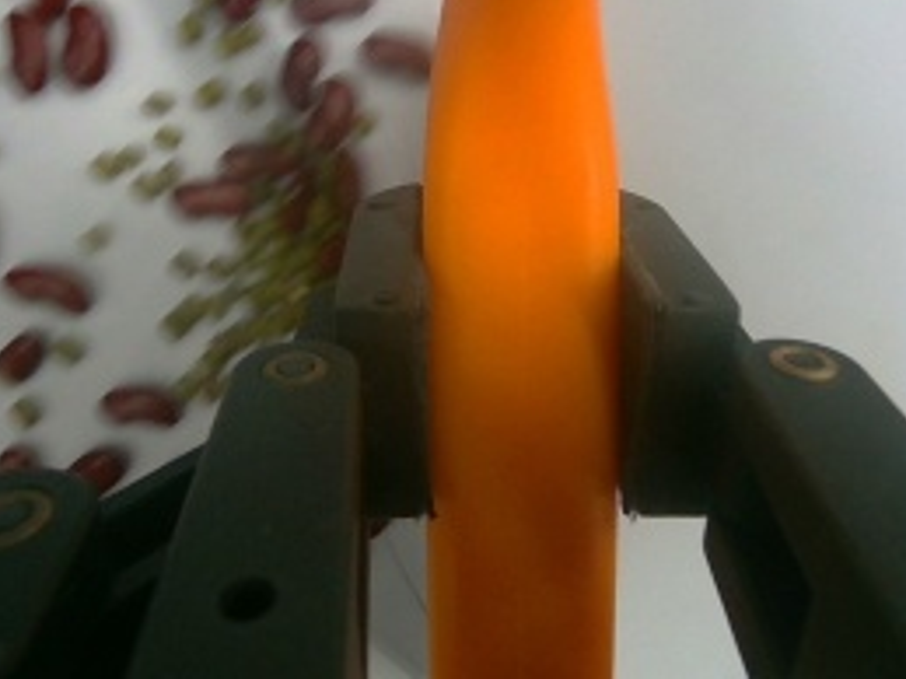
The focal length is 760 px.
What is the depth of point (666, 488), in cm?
7.7
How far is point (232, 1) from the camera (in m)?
0.149
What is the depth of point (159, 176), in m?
0.148
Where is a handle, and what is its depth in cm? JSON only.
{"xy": [522, 348], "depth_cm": 7.4}
